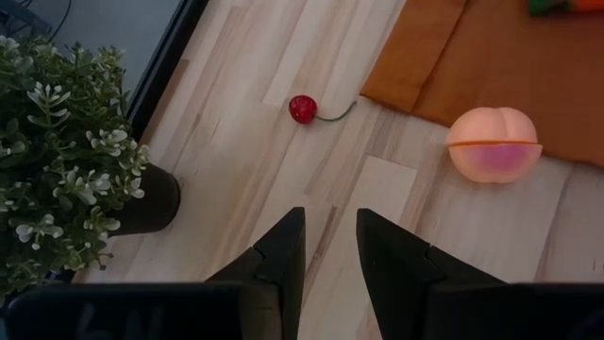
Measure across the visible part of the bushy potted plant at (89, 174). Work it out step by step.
Real size ≈ 13.4 cm
Endpoints: (89, 52), (89, 264)
Size in the image = 264 − 52 = 212 px
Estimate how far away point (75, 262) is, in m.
0.173
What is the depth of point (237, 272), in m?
0.062
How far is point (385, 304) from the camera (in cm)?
8.0
